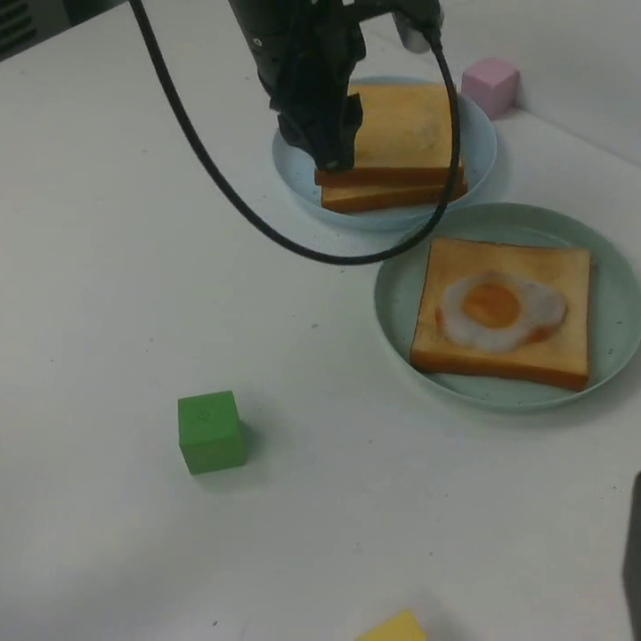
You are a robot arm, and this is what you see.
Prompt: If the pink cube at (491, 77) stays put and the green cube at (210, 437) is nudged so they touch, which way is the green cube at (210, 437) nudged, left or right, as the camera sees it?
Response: right

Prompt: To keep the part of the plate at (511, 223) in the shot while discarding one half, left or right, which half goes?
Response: left

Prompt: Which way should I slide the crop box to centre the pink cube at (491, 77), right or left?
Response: right

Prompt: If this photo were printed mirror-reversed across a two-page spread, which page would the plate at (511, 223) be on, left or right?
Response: left

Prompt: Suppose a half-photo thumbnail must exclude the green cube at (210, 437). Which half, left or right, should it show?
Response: right

